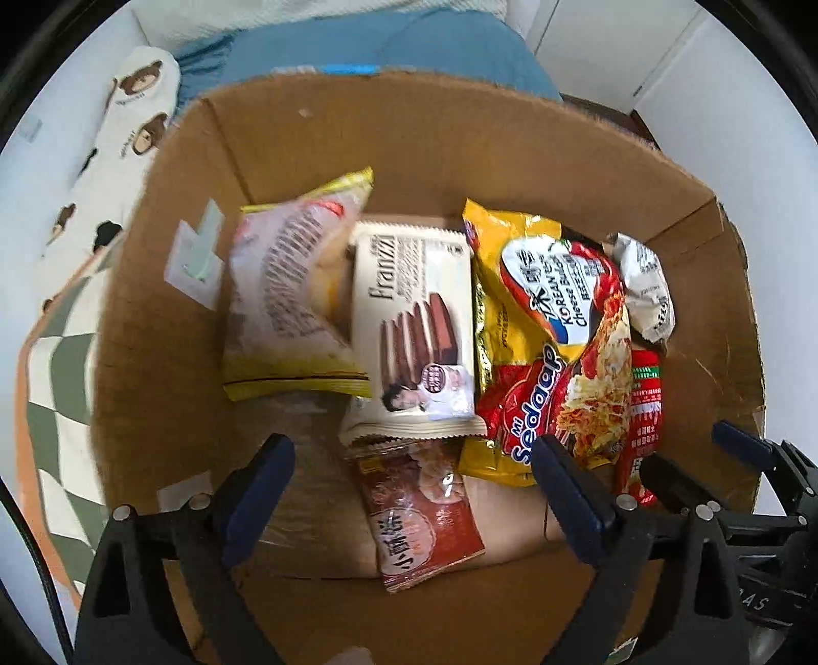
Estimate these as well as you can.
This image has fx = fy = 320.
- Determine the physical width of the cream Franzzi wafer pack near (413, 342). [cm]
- Best guess: 6 centimeters.
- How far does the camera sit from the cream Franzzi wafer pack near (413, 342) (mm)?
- 148 millimeters or so.
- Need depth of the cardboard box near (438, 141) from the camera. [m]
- 0.13 meters or so.
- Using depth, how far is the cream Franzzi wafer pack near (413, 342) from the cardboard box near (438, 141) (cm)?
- ~10 centimeters
